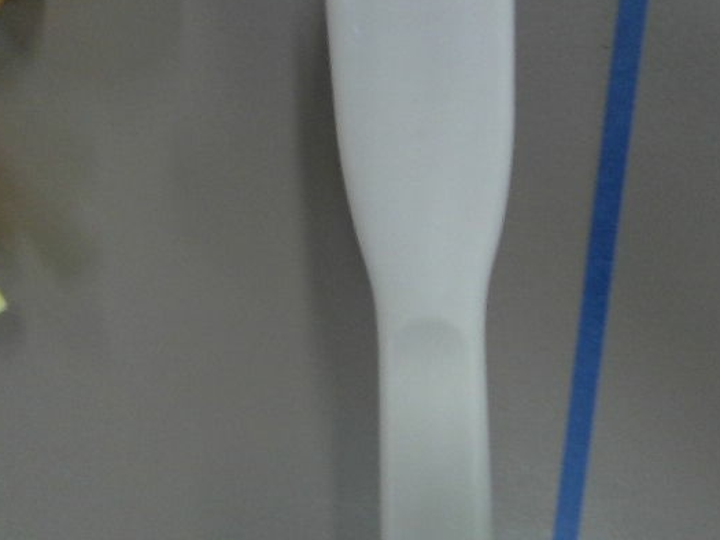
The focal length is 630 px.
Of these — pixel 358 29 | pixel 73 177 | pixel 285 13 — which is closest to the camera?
pixel 358 29

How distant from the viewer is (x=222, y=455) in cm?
27.8

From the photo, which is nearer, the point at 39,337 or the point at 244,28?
the point at 244,28

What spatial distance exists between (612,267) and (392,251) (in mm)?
142

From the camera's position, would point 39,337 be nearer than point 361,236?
No

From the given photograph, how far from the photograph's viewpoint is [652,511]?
0.843ft

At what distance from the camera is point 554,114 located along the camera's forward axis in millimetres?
233

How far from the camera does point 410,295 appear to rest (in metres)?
0.130

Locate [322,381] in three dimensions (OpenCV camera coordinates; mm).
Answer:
(-15, 46, 265)

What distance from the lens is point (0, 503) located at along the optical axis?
0.298 metres

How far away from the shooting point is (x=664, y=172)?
0.758 feet

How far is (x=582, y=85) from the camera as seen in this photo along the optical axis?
0.229m

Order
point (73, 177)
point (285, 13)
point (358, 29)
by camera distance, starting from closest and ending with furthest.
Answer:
point (358, 29) < point (285, 13) < point (73, 177)

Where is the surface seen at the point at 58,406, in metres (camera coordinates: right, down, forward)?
(-0.133, 0.060, 0.285)

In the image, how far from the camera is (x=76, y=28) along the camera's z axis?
25.2cm

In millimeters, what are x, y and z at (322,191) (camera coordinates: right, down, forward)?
(-15, -31, 250)

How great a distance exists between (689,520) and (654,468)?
0.027 metres

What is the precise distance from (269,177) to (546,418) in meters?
0.147

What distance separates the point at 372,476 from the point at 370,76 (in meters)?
0.191

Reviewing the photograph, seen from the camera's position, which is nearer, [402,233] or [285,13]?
[402,233]

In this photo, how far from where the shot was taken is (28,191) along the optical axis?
268 millimetres

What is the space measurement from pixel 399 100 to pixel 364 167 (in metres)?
0.015

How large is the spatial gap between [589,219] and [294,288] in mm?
119
